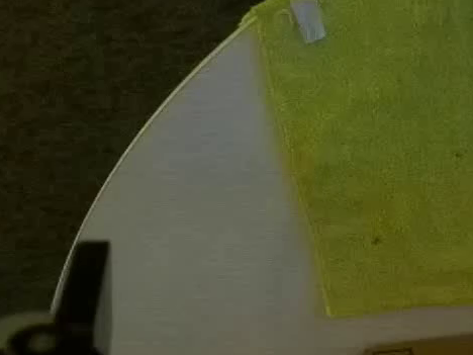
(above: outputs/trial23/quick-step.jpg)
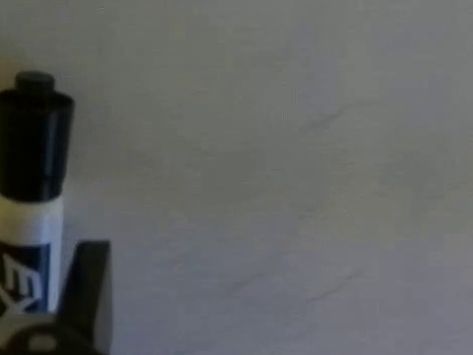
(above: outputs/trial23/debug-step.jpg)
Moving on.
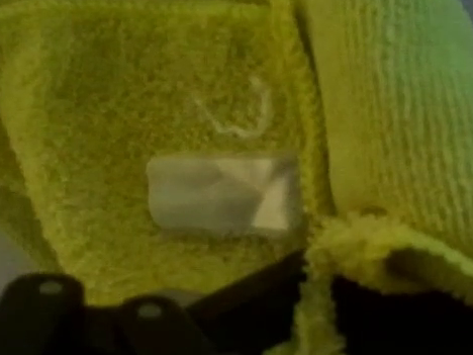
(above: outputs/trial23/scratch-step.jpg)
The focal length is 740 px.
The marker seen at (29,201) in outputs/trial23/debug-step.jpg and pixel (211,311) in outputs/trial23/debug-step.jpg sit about 63 millimetres from each other.
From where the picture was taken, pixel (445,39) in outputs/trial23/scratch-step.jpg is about 135 millimetres away.
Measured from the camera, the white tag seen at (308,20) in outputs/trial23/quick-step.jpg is 610 millimetres away.
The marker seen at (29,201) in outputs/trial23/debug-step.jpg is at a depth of 171 millimetres.
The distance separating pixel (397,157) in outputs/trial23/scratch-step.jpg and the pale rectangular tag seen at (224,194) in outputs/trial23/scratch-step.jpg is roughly 61 millimetres.
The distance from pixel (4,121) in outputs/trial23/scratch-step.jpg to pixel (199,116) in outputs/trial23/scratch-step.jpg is 55 millimetres.
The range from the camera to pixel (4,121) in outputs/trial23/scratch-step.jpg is 197 millimetres.
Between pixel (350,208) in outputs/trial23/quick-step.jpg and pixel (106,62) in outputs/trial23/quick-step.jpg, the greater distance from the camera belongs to pixel (106,62) in outputs/trial23/quick-step.jpg.
